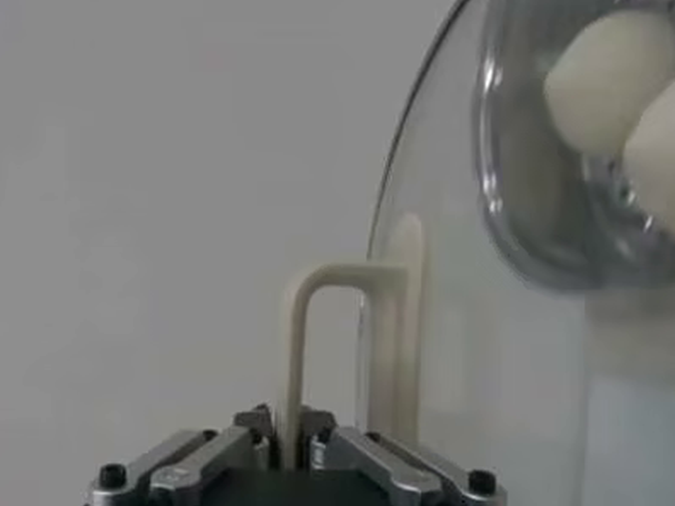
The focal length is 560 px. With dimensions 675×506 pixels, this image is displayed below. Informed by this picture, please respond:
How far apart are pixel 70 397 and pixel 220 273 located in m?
0.198

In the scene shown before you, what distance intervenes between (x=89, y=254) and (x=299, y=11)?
0.326 m

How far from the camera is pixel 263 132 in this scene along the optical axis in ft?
1.874

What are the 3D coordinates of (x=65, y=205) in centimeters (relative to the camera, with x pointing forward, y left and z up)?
(53.4, 27.3, 4.8)

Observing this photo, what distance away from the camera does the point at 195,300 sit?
55.4cm

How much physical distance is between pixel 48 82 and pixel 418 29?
37.7cm

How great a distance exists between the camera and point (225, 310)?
558 mm

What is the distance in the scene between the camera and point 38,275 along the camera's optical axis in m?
0.528

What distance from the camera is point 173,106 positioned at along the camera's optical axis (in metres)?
0.555

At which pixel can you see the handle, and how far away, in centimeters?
(343,346), 58.5 centimeters

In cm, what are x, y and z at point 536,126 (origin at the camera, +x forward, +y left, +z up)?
(38.5, -12.6, 8.1)

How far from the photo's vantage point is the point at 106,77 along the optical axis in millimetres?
540

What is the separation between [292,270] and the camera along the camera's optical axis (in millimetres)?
572

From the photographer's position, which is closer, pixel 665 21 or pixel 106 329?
pixel 665 21

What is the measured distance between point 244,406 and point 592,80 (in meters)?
0.408

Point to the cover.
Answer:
(479, 406)

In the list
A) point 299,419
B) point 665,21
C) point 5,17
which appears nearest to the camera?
point 299,419

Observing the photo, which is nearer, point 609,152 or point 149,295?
point 609,152

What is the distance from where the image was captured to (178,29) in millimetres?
556
